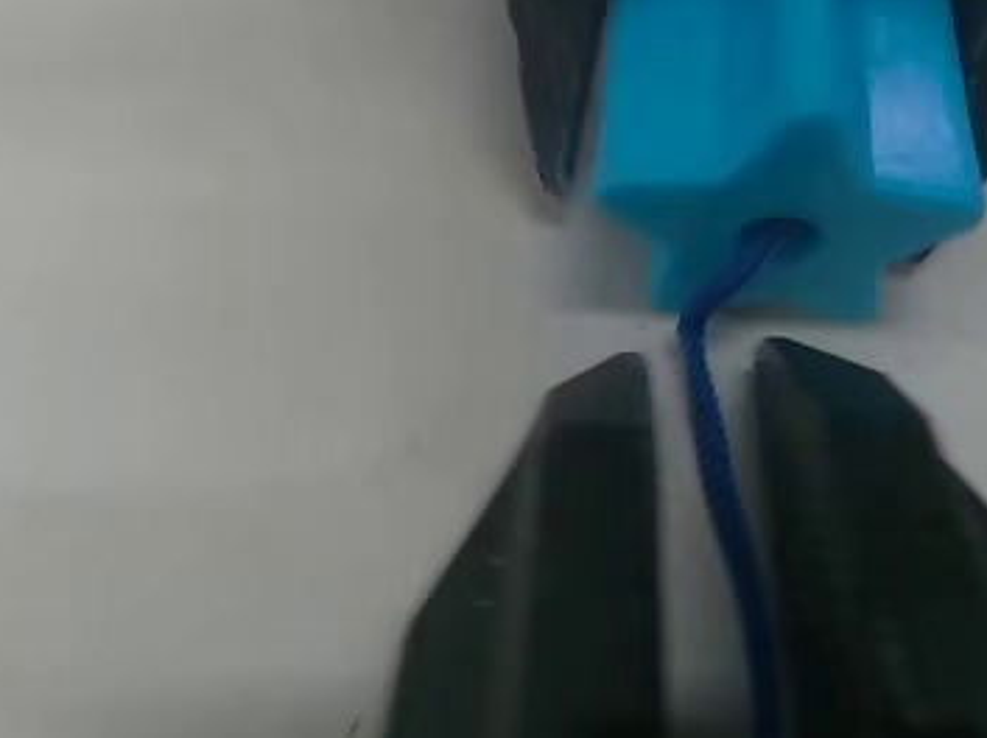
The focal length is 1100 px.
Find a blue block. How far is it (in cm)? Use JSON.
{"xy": [784, 74], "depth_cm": 8.8}
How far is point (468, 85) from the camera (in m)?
0.13
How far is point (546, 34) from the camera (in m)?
0.10
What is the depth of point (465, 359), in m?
0.11
